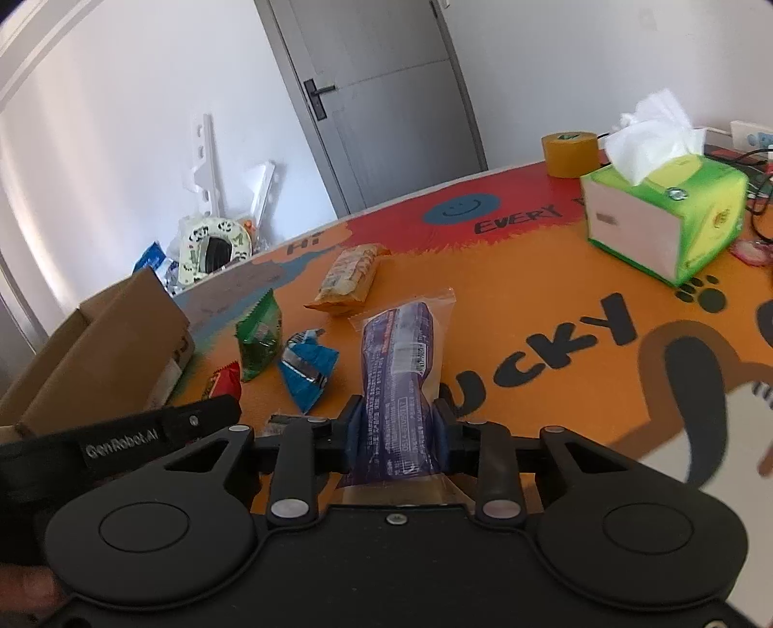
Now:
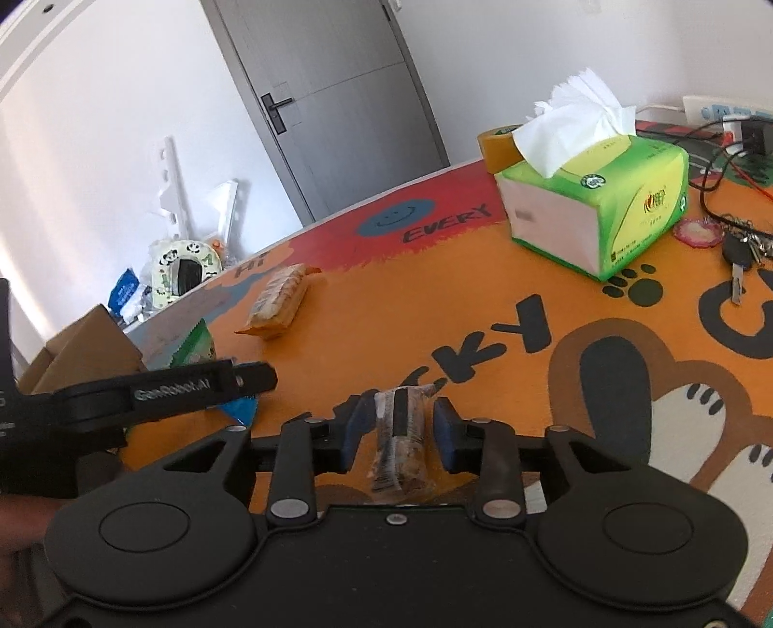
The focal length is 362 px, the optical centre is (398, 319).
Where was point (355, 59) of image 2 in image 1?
[401, 53]
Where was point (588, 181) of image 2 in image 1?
[672, 194]
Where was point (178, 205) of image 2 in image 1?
[212, 183]
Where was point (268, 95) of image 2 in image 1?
[311, 81]
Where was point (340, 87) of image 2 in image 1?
[384, 79]
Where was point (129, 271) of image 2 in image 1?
[156, 244]
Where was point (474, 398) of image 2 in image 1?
[572, 384]
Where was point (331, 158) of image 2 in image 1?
[370, 148]
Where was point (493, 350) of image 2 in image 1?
[584, 341]
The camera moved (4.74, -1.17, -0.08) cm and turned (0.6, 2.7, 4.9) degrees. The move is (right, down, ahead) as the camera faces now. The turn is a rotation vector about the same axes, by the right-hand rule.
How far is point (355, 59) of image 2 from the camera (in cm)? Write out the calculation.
Match in image 1: (401, 53)
Lens distortion: too large to triangulate
Depth ≈ 147.6 cm
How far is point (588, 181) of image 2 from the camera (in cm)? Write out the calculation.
Match in image 1: (672, 194)
Lens distortion: too large to triangulate
Depth ≈ 17.8 cm
